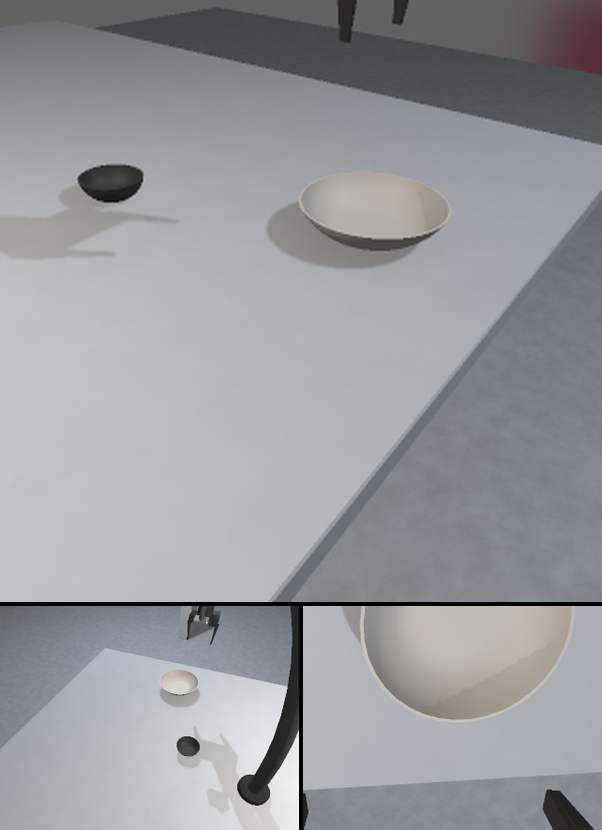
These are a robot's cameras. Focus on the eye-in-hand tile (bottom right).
- Nearer to camera: the spot at (506, 750), or the bowl at (468, 615)?
- the bowl at (468, 615)
- Quick one: how much further out is the spot at (485, 813) than the spot at (557, 718)? Roughly is fine.
- 1.08 m
- Tell me the distance from the camera to the spot at (344, 679). Roughly is fine.
- 0.35 m
- Compute the norm of the vector from the bowl at (468, 615) to the spot at (506, 750). Roughly is fine.
- 0.16 m
- the depth at the spot at (553, 623)? Roughly is fine.
- 0.33 m
